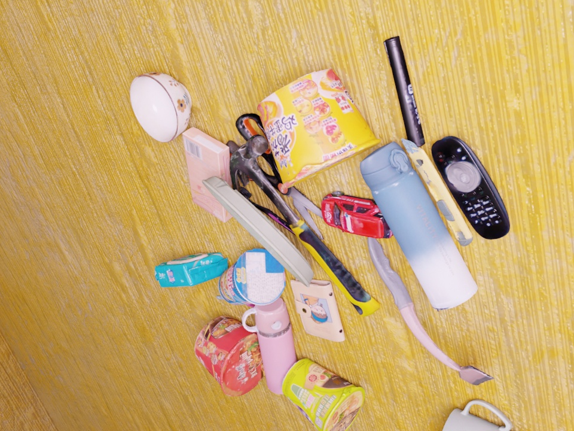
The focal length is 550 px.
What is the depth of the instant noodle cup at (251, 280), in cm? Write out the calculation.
Edge pixels: (219, 279), (285, 279)
Actual size across the view ~ 11.8 cm
Size in the image = 285 - 219 = 66 px
Distance = focal length * actual size / size in the image = 550 * 11.8 / 66 = 98.3 cm
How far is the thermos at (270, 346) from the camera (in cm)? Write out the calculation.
Edge pixels: (254, 306), (282, 393)
Actual size across the view ~ 17.1 cm
Size in the image = sqrt((282 - 254)**2 + (393 - 306)**2) = 91 px
Distance = focal length * actual size / size in the image = 550 * 17.1 / 91 = 103.4 cm
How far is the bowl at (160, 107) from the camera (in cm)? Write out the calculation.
Edge pixels: (160, 73), (160, 142)
Actual size across the view ~ 11.3 cm
Size in the image = 142 - 73 = 69 px
Distance = focal length * actual size / size in the image = 550 * 11.3 / 69 = 90.1 cm
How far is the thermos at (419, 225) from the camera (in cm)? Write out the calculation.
Edge pixels: (376, 149), (460, 304)
Actual size across the view ~ 22.4 cm
Size in the image = sqrt((460 - 376)**2 + (304 - 149)**2) = 176 px
Distance = focal length * actual size / size in the image = 550 * 22.4 / 176 = 70.0 cm
